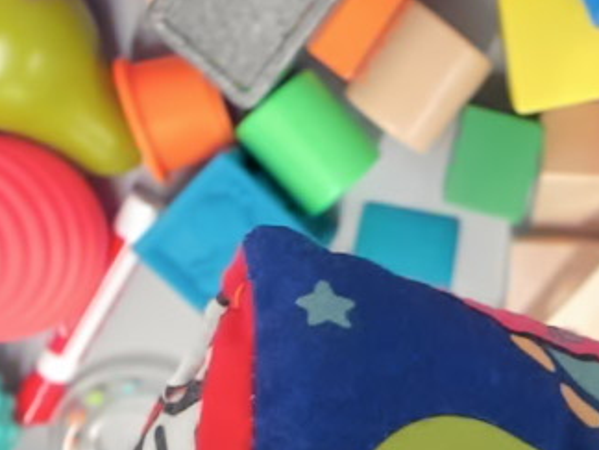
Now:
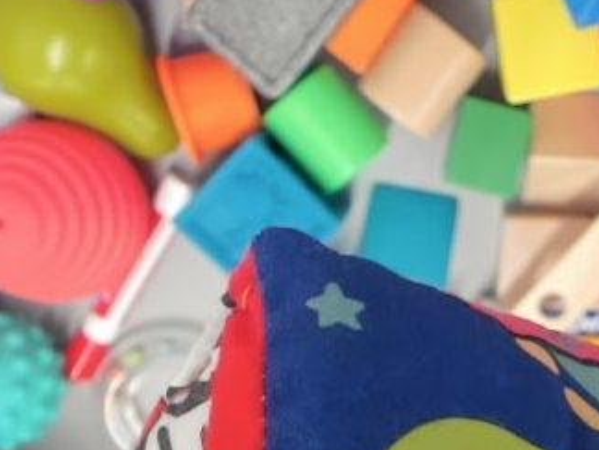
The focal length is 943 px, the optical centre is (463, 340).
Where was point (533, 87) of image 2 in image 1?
[545, 95]
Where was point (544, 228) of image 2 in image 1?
[557, 254]
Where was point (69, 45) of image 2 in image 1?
[11, 48]
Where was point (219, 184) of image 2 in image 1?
[186, 205]
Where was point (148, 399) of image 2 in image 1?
[112, 444]
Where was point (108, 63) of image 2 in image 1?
[57, 69]
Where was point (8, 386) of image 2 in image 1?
out of view
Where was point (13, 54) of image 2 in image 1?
out of view
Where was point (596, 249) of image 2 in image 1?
out of view
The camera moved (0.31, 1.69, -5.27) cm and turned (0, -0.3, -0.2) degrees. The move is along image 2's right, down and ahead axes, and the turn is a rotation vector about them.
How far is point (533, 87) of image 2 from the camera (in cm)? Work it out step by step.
Same point in image 1: (545, 95)
Lens distortion: small
Corrected for the turn = (545, 95) rotated by (0, 0.3, 0.2) degrees = (551, 95)
Disparity in x = 551 - 533 = 18 px
Pixels from centre = 551 - 463 = 88 px
Depth = (focal length * move right - pixels from centre * move ahead) / disparity = (943 * 0.31 - 88 * (-5.27)) / 18 = (292.33 - (-463.76)) / 18 = 756.09 / 18 = 42.0 cm
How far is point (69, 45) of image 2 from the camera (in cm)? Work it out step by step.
Same point in image 1: (11, 48)
Lens distortion: small
Corrected for the turn = (11, 48) rotated by (0, 0.3, 0.2) degrees = (18, 47)
Disparity in x = 18 - 69 = -51 px
Pixels from centre = 18 - 463 = -445 px
Depth = (focal length * move right - pixels from centre * move ahead) / disparity = (943 * 0.31 - (-445) * (-5.27)) / (-51) = (292.33 - 2345.15) / (-51) = -2052.82 / (-51) = 40.3 cm
